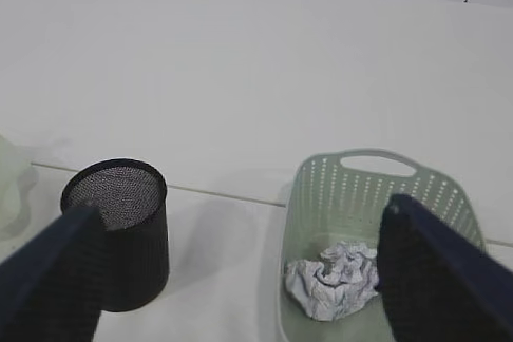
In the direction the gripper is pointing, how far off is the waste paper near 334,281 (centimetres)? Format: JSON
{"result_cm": 22.7}

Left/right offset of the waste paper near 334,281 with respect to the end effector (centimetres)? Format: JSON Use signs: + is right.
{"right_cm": 8.1}

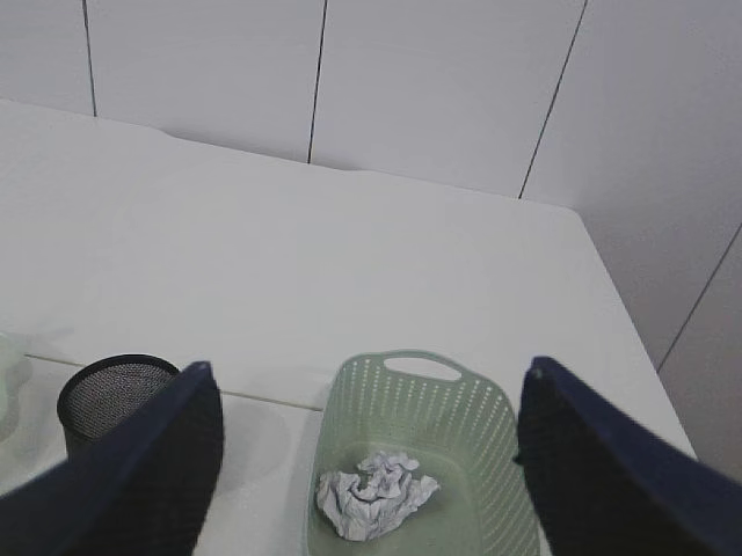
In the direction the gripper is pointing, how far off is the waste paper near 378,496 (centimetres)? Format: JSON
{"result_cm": 21.8}

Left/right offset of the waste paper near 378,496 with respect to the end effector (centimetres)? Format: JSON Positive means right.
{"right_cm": 1.2}

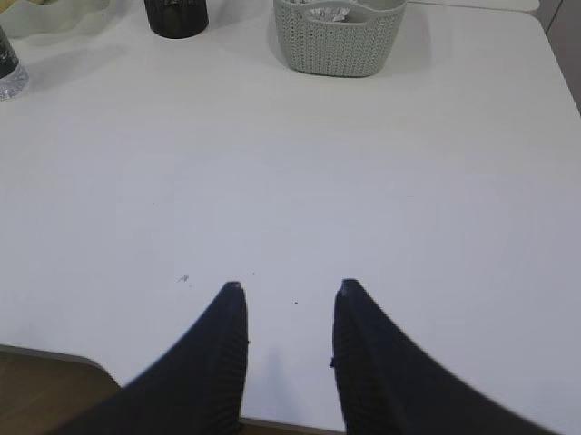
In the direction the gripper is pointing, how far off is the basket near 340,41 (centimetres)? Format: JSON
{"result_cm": 42.2}

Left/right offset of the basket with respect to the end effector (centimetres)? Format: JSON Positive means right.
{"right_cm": 6.7}

